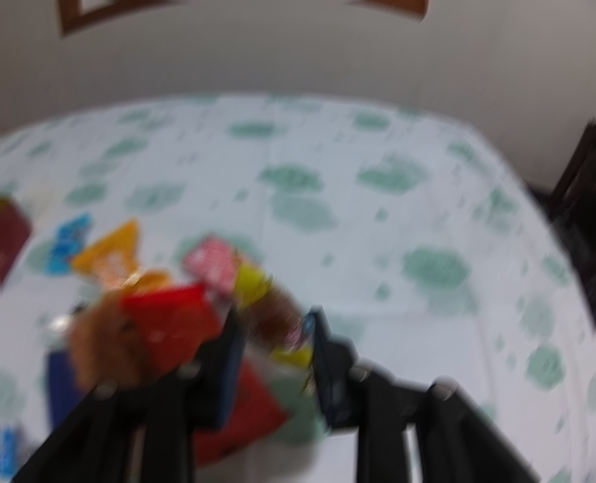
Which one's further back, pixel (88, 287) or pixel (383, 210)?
pixel (383, 210)
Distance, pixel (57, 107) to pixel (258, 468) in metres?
around 1.621 metres
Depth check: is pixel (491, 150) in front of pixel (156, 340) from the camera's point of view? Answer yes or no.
no
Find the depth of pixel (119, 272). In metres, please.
around 0.162 metres
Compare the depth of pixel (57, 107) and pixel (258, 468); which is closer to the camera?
pixel (258, 468)
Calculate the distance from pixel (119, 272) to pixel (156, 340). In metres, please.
around 0.060 metres
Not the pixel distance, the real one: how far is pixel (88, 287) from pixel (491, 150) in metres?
around 0.623 metres
